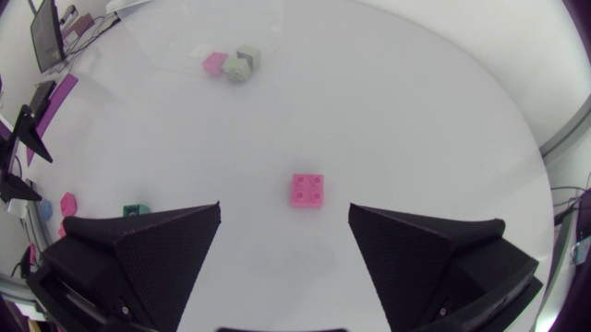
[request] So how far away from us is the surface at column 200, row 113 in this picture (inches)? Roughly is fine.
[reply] 11 inches
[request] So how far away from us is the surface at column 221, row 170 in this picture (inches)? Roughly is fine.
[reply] 9 inches
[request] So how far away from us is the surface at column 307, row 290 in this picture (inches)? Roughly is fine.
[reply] 7 inches
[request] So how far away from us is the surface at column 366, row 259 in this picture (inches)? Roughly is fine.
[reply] 3 inches
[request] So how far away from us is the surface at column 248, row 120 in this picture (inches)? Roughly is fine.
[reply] 10 inches
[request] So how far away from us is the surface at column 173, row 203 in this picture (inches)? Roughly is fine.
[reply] 9 inches
